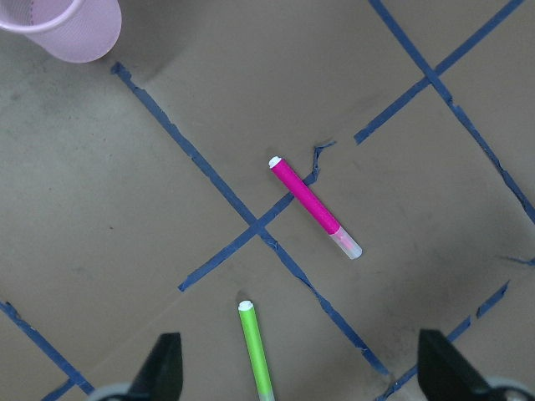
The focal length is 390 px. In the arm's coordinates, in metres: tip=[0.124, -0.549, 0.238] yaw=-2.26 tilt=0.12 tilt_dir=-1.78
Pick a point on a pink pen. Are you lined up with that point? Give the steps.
Pink pen: pixel (279, 166)
Going straight down, the gripper lands at: (257, 248)
Offset right in the picture ≈ 0.023 m
Offset up in the picture ≈ 0.084 m
Picture right, in the arm's axes = (cos(yaw), sin(yaw)) = (cos(-2.26), sin(-2.26)) = (-0.636, -0.772)
Picture up, in the arm's axes = (-sin(yaw), cos(yaw)) = (0.772, -0.636)
Move = offset right × picture right + offset up × picture up = 0.023 × (-0.636, -0.772) + 0.084 × (0.772, -0.636) = (0.050, -0.071) m
Target = tip + move = (0.124, -0.549) + (0.050, -0.071) = (0.174, -0.620) m
Distance to move = √(0.050² + (-0.071)²) = 0.087 m
Lined up (within 0.02 m)? 0.087 ≥ 0.02, so no
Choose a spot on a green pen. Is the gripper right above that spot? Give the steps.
Green pen: pixel (246, 309)
Going straight down, the gripper lands at: (257, 248)
Offset right in the picture ≈ -0.013 m
Offset up in the picture ≈ -0.060 m
Picture right, in the arm's axes = (cos(yaw), sin(yaw)) = (cos(-2.26), sin(-2.26)) = (-0.636, -0.772)
Picture up, in the arm's axes = (-sin(yaw), cos(yaw)) = (0.772, -0.636)
Move = offset right × picture right + offset up × picture up = -0.013 × (-0.636, -0.772) + (-0.060) × (0.772, -0.636) = (-0.038, 0.048) m
Target = tip + move = (0.124, -0.549) + (-0.038, 0.048) = (0.086, -0.501) m
Distance to move = √((-0.038)² + 0.048²) = 0.061 m
Lined up (within 0.02 m)? 0.061 ≥ 0.02, so no
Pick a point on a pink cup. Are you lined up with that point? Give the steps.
Pink cup: pixel (77, 31)
Going straight down, the gripper lands at: (257, 248)
Offset right in the picture ≈ -0.142 m
Offset up in the picture ≈ 0.188 m
Picture right, in the arm's axes = (cos(yaw), sin(yaw)) = (cos(-2.26), sin(-2.26)) = (-0.636, -0.772)
Picture up, in the arm's axes = (-sin(yaw), cos(yaw)) = (0.772, -0.636)
Move = offset right × picture right + offset up × picture up = -0.142 × (-0.636, -0.772) + 0.188 × (0.772, -0.636) = (0.235, -0.010) m
Target = tip + move = (0.124, -0.549) + (0.235, -0.010) = (0.359, -0.559) m
Distance to move = √(0.235² + (-0.010)²) = 0.235 m
Lined up (within 0.02 m)? 0.235 ≥ 0.02, so no
